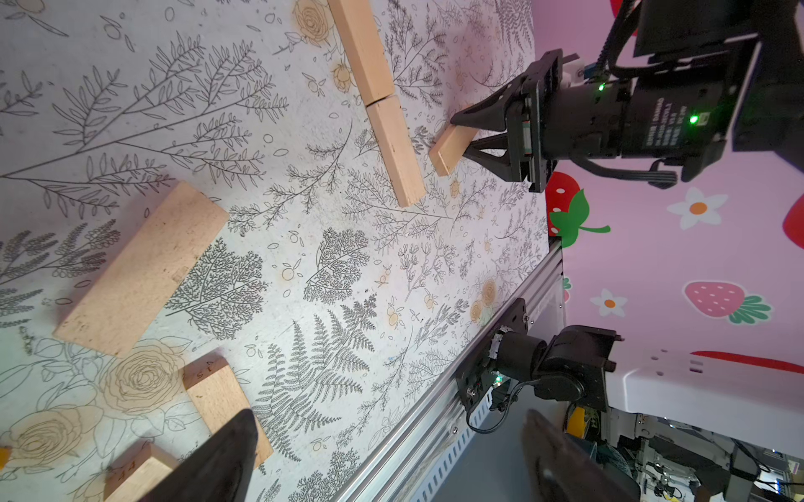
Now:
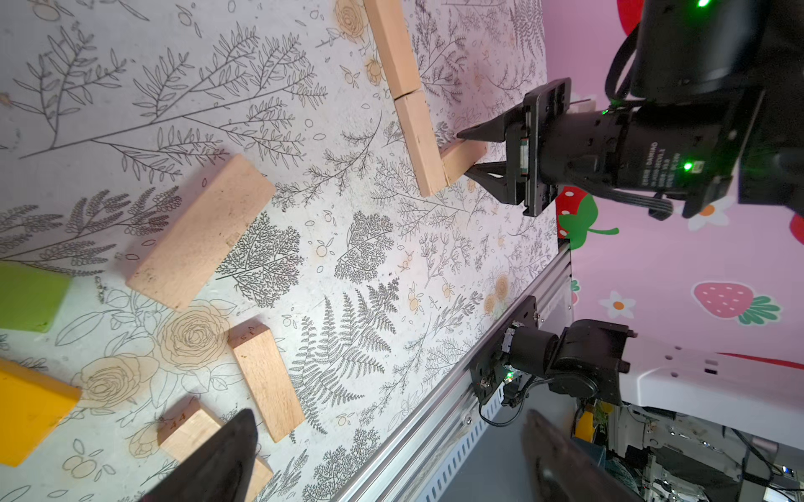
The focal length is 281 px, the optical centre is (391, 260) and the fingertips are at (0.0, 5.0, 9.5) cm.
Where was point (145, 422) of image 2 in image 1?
[91, 474]
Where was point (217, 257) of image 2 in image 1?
[162, 295]
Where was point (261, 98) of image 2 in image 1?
[211, 114]
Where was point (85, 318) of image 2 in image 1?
[9, 373]
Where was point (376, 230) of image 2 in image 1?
[349, 246]
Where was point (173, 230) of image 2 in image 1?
[109, 269]
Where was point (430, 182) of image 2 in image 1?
[407, 192]
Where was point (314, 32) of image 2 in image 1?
[270, 38]
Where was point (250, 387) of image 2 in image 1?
[208, 426]
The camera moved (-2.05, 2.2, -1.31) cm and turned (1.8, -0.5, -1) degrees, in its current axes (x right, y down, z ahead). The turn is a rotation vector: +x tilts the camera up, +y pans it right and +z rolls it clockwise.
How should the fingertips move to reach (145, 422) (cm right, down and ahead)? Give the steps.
Same point in image 1: (91, 474)
Lens distortion: small
With the camera's turn undone = (91, 474) rotated by (-1.8, 0.5, 1) degrees = (85, 481)
Shift in x = 85 - 145 = -60 px
Pixels from centre = 85 - 391 = -306 px
Depth = (focal length * move right - pixels from centre * move ahead) / shift = (281 * (-2.05) - (-306) * (-1.31)) / (-60) = (-576.05 - 400.86) / (-60) = -976.91 / (-60) = 16.3 cm
Right of the camera: about -14.3 cm
Down from the camera: about 8.8 cm
Offset = (right, down, depth) - fingertips = (-14.3, 8.8, 16.3) - (0.0, 5.0, 9.5) = (-14.3, 3.8, 6.8) cm
Between the fingers? no
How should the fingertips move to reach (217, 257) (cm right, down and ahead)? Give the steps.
Same point in image 1: (162, 295)
Lens distortion: small
With the camera's turn undone = (162, 295) rotated by (-1.8, 0.5, 1) degrees = (164, 300)
Shift in x = 164 - 217 = -53 px
Pixels from centre = 164 - 391 = -227 px
Depth = (focal length * move right - pixels from centre * move ahead) / shift = (281 * (-2.05) - (-227) * (-1.31)) / (-53) = (-576.05 - 297.37) / (-53) = -873.42 / (-53) = 16.5 cm
Right of the camera = (x - centre x) * depth / focal length = (217 - 391) * 16.5 / 281 = -10.2 cm
Down from the camera = (y - centre y) * depth / focal length = (257 - 260) * 16.5 / 281 = -0.2 cm
Offset = (right, down, depth) - fingertips = (-10.2, -0.2, 16.5) - (0.0, 5.0, 9.5) = (-10.2, -5.2, 7.0) cm
Between the fingers? no
